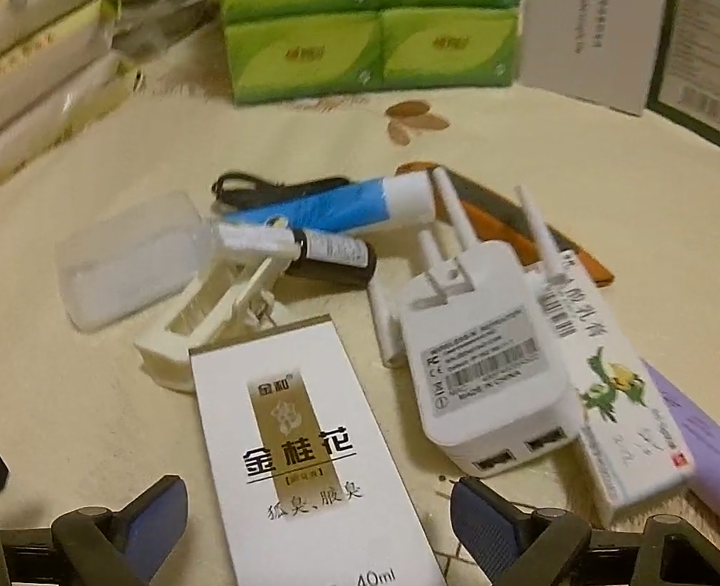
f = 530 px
Give the depth of the small dark bottle at (335,253) relative to the camera. Somewhere near 257 mm.
Does the camera see the white plug adapter at (483,364) from a shorter distance than the white perfume box at (312,471)? No
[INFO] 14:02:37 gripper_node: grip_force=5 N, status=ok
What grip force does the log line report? The log line reports a grip force of 5 N.
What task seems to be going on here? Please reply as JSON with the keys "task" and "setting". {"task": "a gripper is reaching toward a pile of small household items, perhaps to pick one up", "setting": "a cluttered cream-coloured tabletop"}
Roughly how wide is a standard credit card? A standard credit card is about 8.6 centimetres wide along its longer side.
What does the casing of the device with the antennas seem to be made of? White plastic
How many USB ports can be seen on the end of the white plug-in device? There are two USB ports.
